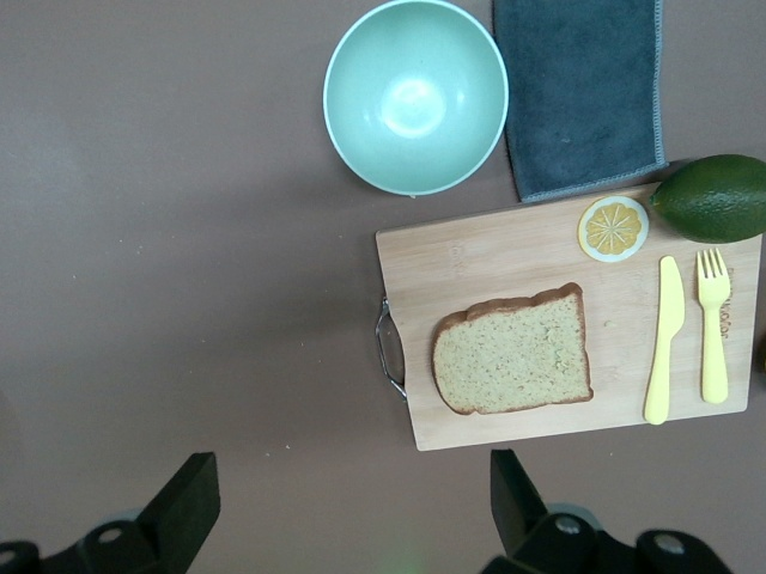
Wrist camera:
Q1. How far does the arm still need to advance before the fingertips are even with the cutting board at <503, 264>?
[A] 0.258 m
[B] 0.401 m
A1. A

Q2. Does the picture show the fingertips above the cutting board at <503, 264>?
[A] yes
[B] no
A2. B

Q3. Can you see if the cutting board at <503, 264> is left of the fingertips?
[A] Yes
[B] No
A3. B

